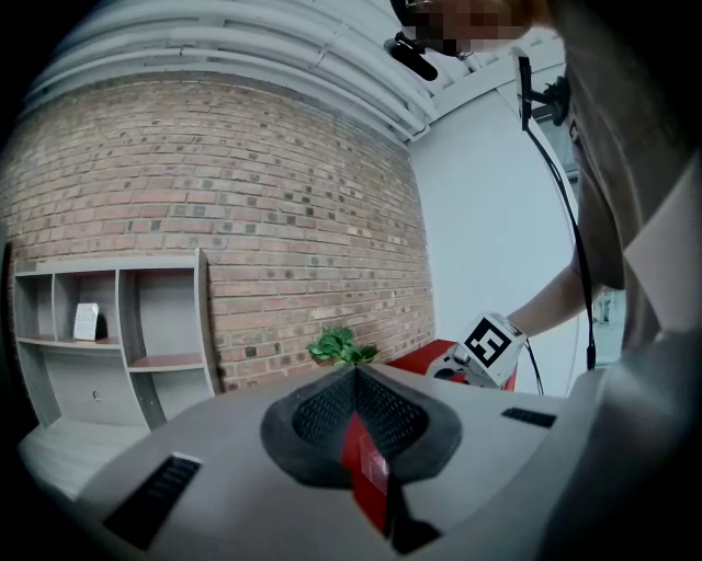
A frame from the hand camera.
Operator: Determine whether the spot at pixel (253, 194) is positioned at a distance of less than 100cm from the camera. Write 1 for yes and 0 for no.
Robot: 1
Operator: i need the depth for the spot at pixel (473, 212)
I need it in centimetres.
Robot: The depth is 102.6cm.
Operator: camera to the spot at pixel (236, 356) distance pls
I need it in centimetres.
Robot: The camera is 50.7cm from the spot at pixel (236, 356).
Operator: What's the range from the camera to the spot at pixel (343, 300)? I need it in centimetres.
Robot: 80.1cm from the camera.
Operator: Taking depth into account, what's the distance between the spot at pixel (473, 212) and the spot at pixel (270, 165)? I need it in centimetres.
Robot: Around 136.2cm, point to point.
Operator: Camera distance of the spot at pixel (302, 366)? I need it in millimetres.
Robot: Approximately 648mm.
